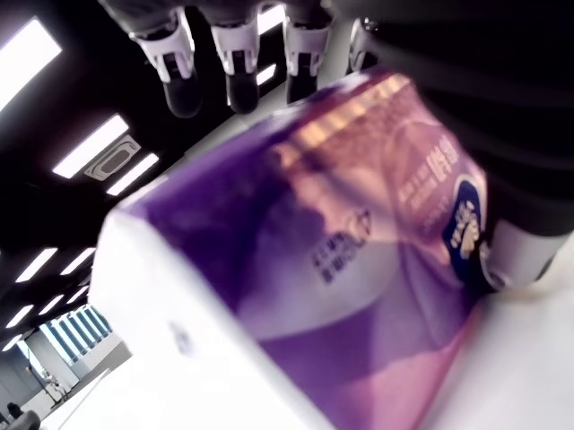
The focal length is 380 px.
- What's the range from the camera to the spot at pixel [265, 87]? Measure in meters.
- 6.04 meters
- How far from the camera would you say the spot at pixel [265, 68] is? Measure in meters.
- 5.67 meters
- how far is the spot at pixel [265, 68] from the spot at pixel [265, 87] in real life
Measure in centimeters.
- 43 centimeters
